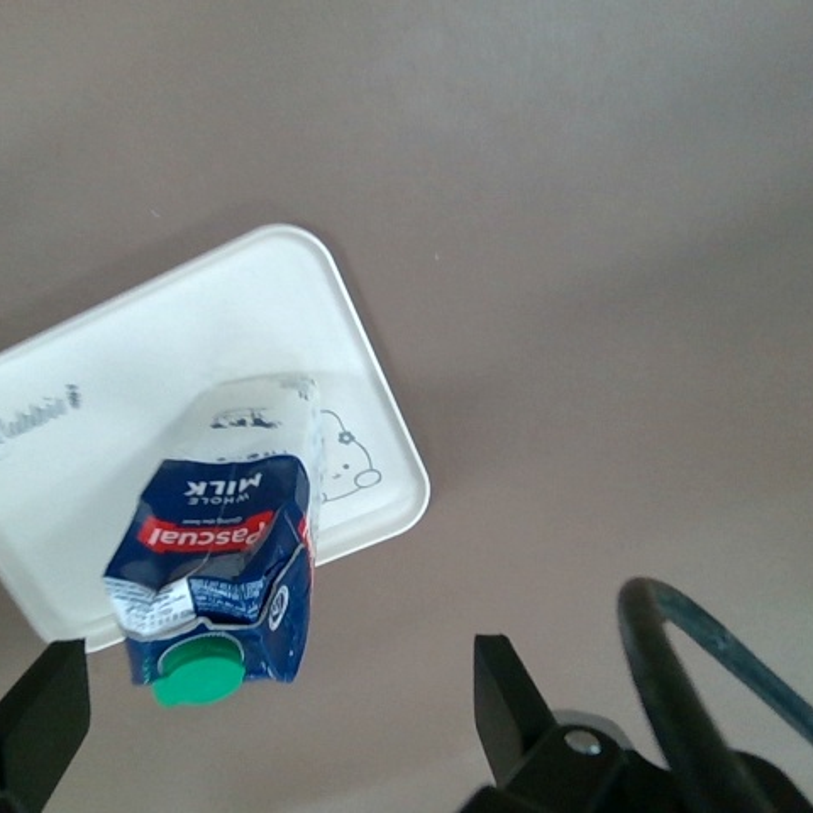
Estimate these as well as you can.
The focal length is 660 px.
the milk at column 222, row 568 left-right offset from the jaws (mm): left: 27
remaining stroke from the fingertips to the milk at column 222, row 568 (mm): 84
